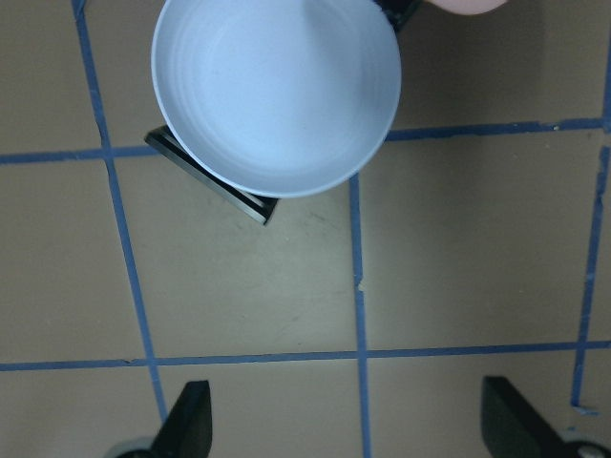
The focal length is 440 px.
**how much further back is the spot at 83,366 compared to the spot at 388,135
Answer in centimeters.**
9.1 centimeters.

**Which is nearer in depth, the spot at 525,354 or the spot at 512,22?**
The spot at 512,22.

**depth from camera for the spot at 82,397
Answer in centimeters.**
53.2 centimeters.

**Depth estimate for the spot at 274,106, please. Answer in centimeters.**
39.2 centimeters.

**How far is the spot at 445,205 from where the picture was taken (centimeters)?**
44.6 centimeters.

**Measure the straight-line distance from the spot at 274,106 to the spot at 388,135. Answer in centimeters.**
11.5 centimeters.

